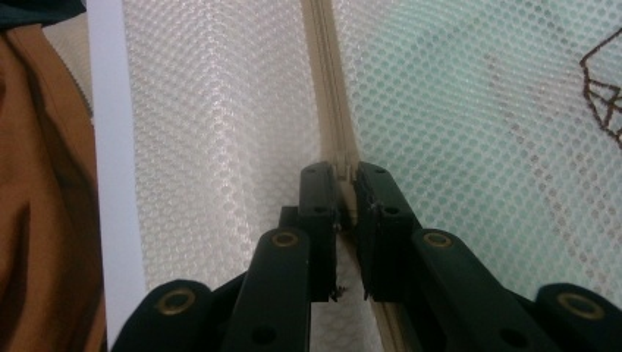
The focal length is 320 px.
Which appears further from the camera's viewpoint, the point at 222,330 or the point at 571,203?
the point at 571,203

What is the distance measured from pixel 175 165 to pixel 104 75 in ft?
0.162

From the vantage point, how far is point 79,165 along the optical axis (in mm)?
193

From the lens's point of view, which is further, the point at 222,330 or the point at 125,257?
the point at 125,257

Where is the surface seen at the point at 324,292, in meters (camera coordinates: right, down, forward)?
(0.003, 0.027, 0.074)

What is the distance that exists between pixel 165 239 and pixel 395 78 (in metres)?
0.108

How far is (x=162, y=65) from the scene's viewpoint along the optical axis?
0.436ft

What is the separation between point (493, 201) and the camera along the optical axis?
113 millimetres

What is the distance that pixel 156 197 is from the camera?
12.4cm

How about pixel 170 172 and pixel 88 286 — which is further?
pixel 88 286

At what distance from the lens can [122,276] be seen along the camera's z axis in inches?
4.62

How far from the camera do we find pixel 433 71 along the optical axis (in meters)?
0.134

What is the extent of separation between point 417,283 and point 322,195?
0.030 metres

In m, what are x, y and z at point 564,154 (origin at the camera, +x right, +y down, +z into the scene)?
(0.101, -0.008, 0.126)

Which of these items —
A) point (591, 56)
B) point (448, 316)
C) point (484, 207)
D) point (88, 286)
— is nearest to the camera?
point (448, 316)

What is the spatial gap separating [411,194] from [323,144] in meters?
0.033

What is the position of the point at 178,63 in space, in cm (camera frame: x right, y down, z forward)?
(-5.5, -4.7, 13.2)

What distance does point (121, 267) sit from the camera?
0.118 m

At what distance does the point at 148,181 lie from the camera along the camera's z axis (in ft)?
0.410

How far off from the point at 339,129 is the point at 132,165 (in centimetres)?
8.3

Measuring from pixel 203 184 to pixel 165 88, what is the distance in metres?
0.044

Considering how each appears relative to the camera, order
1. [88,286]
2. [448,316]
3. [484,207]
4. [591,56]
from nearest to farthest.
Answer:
[448,316] < [484,207] < [591,56] < [88,286]

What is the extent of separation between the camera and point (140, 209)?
0.403ft
